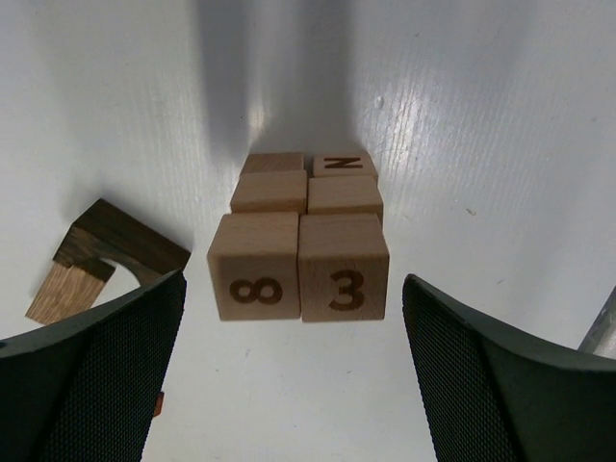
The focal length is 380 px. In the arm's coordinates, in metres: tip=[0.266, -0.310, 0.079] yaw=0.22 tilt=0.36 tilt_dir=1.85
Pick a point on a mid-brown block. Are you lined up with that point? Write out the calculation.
Mid-brown block: at (343, 257)
Where the gripper would land: (291, 278)
Gap right in the picture ~ 0.018 m
Gap up in the picture ~ 0.022 m
Picture right, in the arm's axes = (cos(yaw), sin(yaw)) = (cos(0.22), sin(0.22)) = (0.976, 0.218)
Picture up, in the arm's axes = (-sin(yaw), cos(yaw)) = (-0.218, 0.976)
Move = gap right * picture right + gap up * picture up = 0.018 * (0.976, 0.218) + 0.022 * (-0.218, 0.976) = (0.013, 0.025) m
Target = tip + move = (0.266, -0.310) + (0.013, 0.025) = (0.279, -0.285) m
Distance to move = sqrt(0.013**2 + 0.025**2) = 0.028 m
Lined up (within 0.02 m)? 0.028 >= 0.02, so no
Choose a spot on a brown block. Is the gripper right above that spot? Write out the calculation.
Brown block: at (332, 194)
Where the gripper would land: (291, 278)
Gap right in the picture ~ 0.015 m
Gap up in the picture ~ 0.026 m
Picture right, in the arm's axes = (cos(yaw), sin(yaw)) = (cos(0.22), sin(0.22)) = (0.976, 0.218)
Picture up, in the arm's axes = (-sin(yaw), cos(yaw)) = (-0.218, 0.976)
Move = gap right * picture right + gap up * picture up = 0.015 * (0.976, 0.218) + 0.026 * (-0.218, 0.976) = (0.009, 0.029) m
Target = tip + move = (0.266, -0.310) + (0.009, 0.029) = (0.275, -0.281) m
Distance to move = sqrt(0.009**2 + 0.029**2) = 0.030 m
Lined up (within 0.02 m)? 0.030 >= 0.02, so no
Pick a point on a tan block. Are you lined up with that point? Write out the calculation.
Tan block: at (281, 192)
Where the gripper would land: (291, 278)
Gap right in the picture ~ -0.005 m
Gap up in the picture ~ 0.029 m
Picture right, in the arm's axes = (cos(yaw), sin(yaw)) = (cos(0.22), sin(0.22)) = (0.976, 0.218)
Picture up, in the arm's axes = (-sin(yaw), cos(yaw)) = (-0.218, 0.976)
Move = gap right * picture right + gap up * picture up = -0.005 * (0.976, 0.218) + 0.029 * (-0.218, 0.976) = (-0.011, 0.027) m
Target = tip + move = (0.266, -0.310) + (-0.011, 0.027) = (0.255, -0.283) m
Distance to move = sqrt((-0.011)**2 + 0.027**2) = 0.029 m
Lined up (within 0.02 m)? 0.029 >= 0.02, so no
